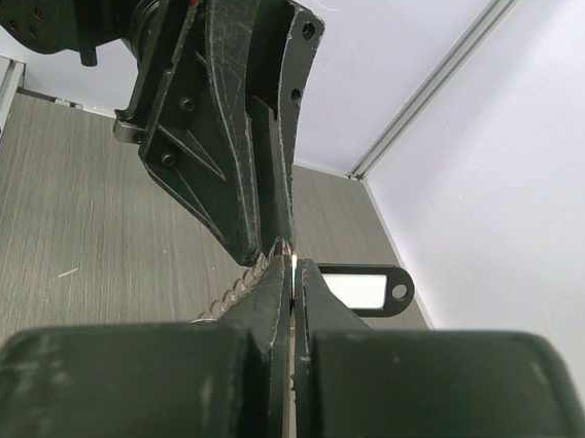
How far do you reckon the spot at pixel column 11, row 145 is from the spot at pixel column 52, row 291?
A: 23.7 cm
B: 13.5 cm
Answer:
A: 23.7 cm
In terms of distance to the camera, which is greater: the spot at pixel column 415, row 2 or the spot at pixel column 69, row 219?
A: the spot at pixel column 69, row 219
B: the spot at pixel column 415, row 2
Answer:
B: the spot at pixel column 415, row 2
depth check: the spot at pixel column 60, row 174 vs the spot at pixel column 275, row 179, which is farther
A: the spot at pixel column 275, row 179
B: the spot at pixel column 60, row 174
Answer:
B: the spot at pixel column 60, row 174
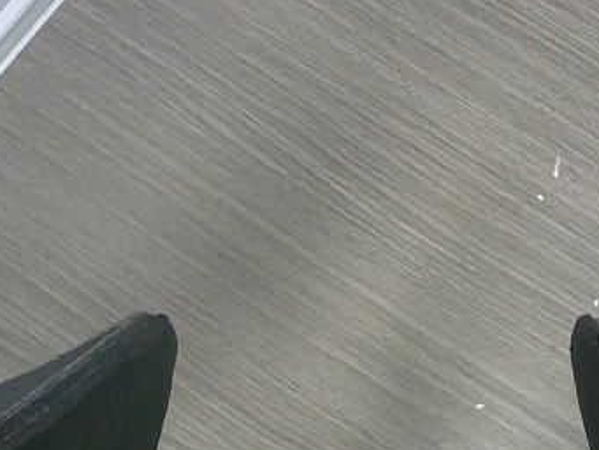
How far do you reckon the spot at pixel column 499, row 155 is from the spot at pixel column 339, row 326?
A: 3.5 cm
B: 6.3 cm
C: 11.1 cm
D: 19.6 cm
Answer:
C: 11.1 cm
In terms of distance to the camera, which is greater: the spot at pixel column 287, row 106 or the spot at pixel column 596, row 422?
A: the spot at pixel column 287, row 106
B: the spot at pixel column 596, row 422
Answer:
A: the spot at pixel column 287, row 106
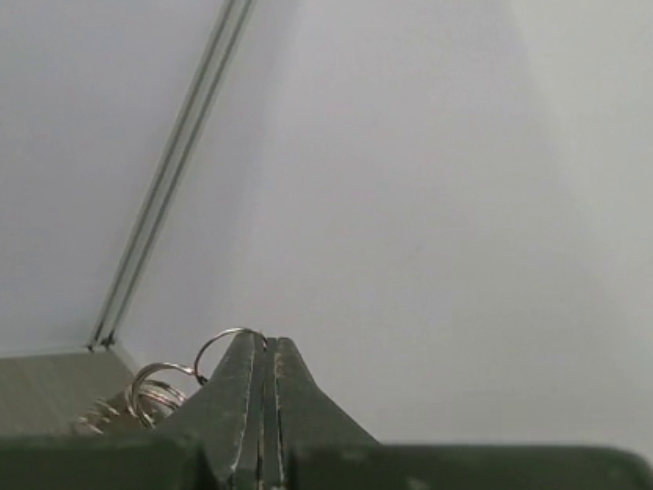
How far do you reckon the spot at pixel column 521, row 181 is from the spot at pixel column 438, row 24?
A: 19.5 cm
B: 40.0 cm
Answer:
A: 19.5 cm
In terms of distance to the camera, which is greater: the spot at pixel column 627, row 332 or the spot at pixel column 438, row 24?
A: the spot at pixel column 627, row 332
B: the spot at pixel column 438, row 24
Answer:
B: the spot at pixel column 438, row 24
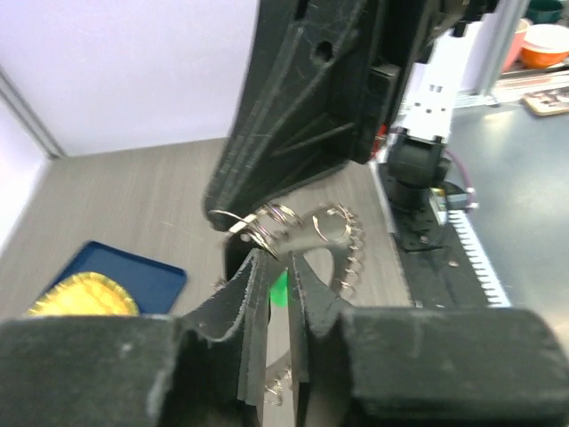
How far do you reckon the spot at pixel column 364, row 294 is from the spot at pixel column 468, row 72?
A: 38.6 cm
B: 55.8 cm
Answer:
B: 55.8 cm
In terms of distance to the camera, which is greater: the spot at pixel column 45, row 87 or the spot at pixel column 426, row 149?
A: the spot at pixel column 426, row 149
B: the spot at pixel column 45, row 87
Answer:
B: the spot at pixel column 45, row 87
